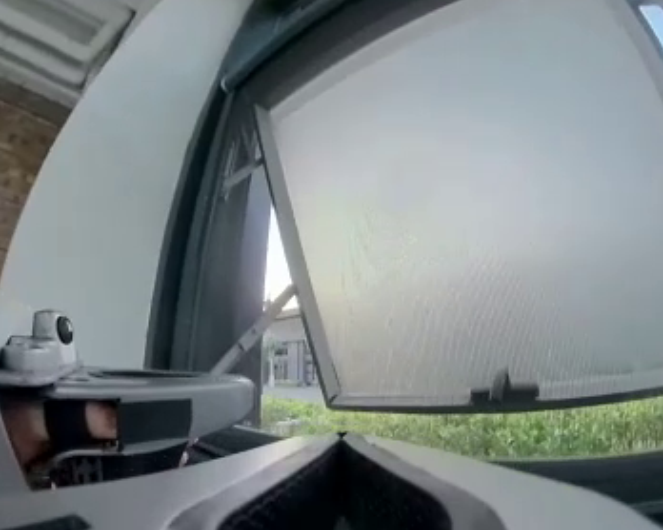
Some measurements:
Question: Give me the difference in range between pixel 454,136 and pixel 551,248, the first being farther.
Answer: ~78 mm

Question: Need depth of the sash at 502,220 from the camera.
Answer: ~434 mm

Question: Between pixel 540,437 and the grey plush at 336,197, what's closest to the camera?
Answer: not in view

